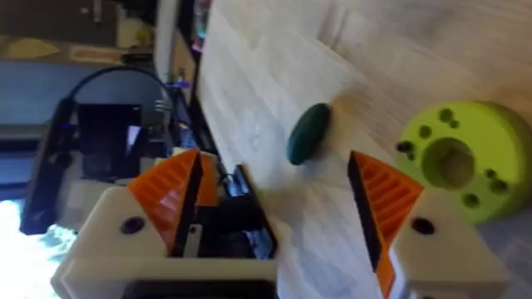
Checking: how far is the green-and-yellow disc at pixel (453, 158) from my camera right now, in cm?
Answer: 22.0cm
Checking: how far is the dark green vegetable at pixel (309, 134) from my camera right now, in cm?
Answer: 35.4cm
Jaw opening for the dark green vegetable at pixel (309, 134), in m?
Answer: 0.037m
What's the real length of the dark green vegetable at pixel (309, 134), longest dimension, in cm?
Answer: 8.7cm
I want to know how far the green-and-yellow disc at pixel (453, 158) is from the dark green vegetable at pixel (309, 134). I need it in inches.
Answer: 6.3in
